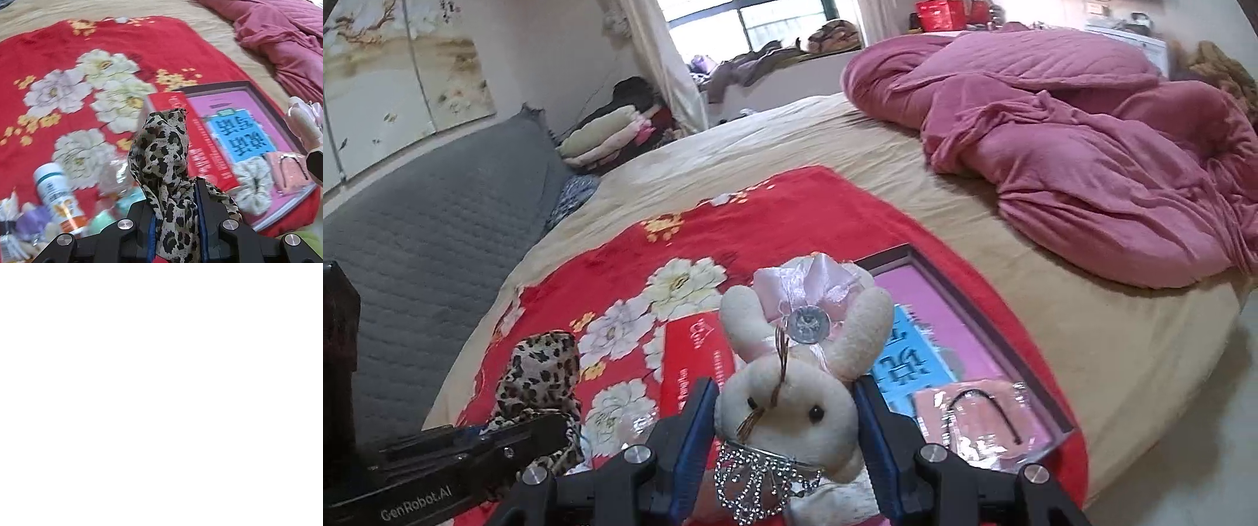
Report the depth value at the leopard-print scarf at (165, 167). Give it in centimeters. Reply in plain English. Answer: The camera sees the leopard-print scarf at (165, 167) at a depth of 9.4cm.
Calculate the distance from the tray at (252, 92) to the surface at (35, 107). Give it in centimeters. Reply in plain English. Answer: The estimated distance from the surface at (35, 107) to the tray at (252, 92) is 50.6cm.
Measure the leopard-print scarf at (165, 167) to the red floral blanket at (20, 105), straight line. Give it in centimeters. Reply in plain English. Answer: Straight-line distance, the leopard-print scarf at (165, 167) to the red floral blanket at (20, 105): 41.4cm.
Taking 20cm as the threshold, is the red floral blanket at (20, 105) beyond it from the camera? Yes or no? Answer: yes
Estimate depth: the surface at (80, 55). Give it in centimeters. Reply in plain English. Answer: The z-distance from the camera to the surface at (80, 55) is 48.0cm.
